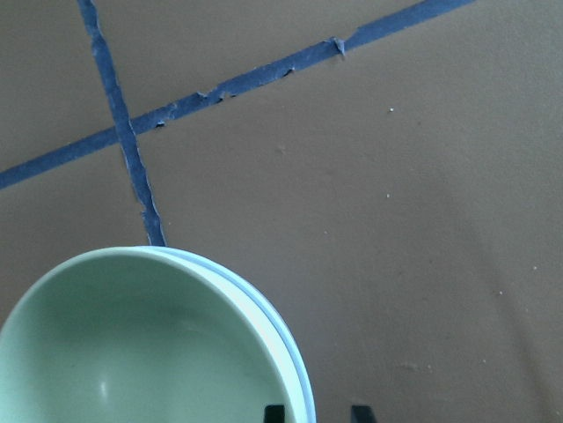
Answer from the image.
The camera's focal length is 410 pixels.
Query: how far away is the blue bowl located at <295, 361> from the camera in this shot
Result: 7.7 inches
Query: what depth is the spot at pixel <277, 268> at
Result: 8.3 inches
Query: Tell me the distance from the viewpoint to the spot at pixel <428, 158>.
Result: 7.9 inches
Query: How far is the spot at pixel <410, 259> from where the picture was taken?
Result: 7.9 inches
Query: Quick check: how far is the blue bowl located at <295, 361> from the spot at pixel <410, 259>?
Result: 3.0 inches
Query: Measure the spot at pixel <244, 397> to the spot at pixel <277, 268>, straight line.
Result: 2.5 inches
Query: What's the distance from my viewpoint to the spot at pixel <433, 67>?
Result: 8.0 inches
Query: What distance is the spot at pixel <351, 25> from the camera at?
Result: 8.3 inches
